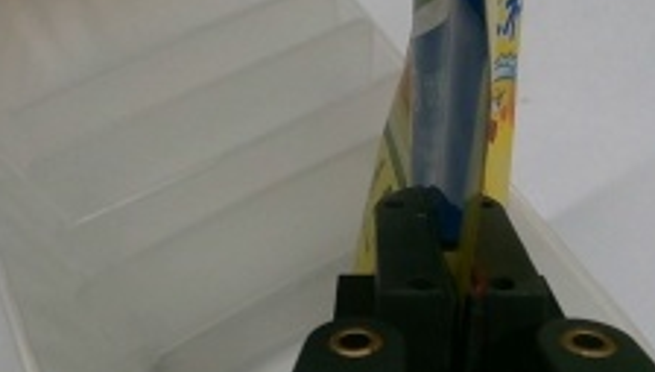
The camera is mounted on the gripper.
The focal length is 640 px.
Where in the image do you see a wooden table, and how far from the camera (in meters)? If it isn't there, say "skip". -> skip
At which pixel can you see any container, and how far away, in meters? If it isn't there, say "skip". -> 147,191, 0.202m
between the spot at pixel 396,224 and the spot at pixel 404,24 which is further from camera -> Looking at the spot at pixel 396,224 and the spot at pixel 404,24, the one further back is the spot at pixel 404,24.
